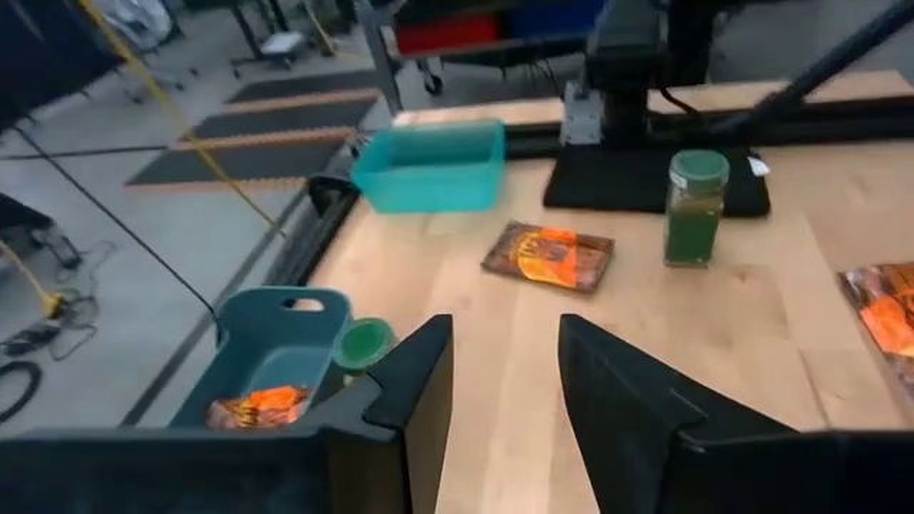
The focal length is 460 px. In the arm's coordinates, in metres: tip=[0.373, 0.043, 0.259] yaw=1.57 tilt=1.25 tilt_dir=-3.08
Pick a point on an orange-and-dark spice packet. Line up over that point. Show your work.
Orange-and-dark spice packet: at (560, 257)
Going straight down, the gripper lands: below the image
Gap right in the image ≈ 0.053 m
Gap up in the image ≈ 0.307 m
Image right, in the arm's axes = (cos(yaw), sin(yaw)) = (cos(1.57), sin(1.57)) = (0.001, 1.000)
Image up, in the arm's axes = (-sin(yaw), cos(yaw)) = (-1.000, 0.001)
Move = gap right * image right + gap up * image up = 0.053 * (0.001, 1.000) + 0.307 * (-1.000, 0.001) = (-0.307, 0.053) m
New position = tip + move = (0.373, 0.043) + (-0.307, 0.053) = (0.066, 0.096) m
Length of the move = sqrt((-0.307)^2 + 0.053^2) = 0.312 m
Lined up to begin with (within 0.02 m)? 0.312 >= 0.02, so no
